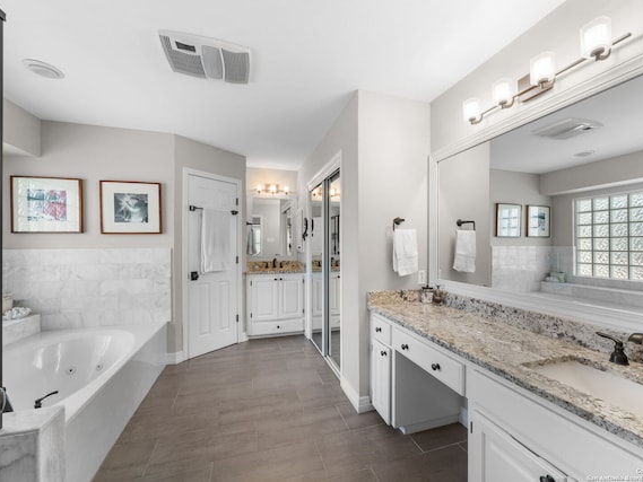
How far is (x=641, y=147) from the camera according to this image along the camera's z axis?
1.13 meters

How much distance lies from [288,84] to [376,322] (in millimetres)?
1890

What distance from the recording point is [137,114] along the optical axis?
260 centimetres

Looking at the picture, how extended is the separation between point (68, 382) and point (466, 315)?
3.21 meters

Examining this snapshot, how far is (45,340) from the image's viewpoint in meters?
2.45

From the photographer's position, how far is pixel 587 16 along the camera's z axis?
1.28 metres

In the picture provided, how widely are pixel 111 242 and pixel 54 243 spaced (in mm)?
460

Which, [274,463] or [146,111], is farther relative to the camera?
[146,111]

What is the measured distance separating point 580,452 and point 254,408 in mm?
2023

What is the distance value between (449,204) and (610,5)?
48.1 inches

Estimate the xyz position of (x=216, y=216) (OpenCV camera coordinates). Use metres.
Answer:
(-1.29, -0.30, 3.44)

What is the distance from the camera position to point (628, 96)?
3.82ft

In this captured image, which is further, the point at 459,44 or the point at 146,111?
the point at 146,111

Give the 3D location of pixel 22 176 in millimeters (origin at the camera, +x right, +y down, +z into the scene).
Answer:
(-2808, -603, 2631)

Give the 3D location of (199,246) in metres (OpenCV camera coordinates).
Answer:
(-1.44, 0.07, 3.30)

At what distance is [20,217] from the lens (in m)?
2.63

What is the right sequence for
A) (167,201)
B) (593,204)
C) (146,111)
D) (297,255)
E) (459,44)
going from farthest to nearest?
1. (297,255)
2. (167,201)
3. (146,111)
4. (459,44)
5. (593,204)

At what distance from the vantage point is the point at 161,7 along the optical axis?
1.42 meters

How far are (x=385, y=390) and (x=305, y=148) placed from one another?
9.08 feet

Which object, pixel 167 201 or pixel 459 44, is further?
pixel 167 201

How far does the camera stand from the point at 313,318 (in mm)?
3838

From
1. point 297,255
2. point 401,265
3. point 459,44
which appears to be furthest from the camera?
point 297,255

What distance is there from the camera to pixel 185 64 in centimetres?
184
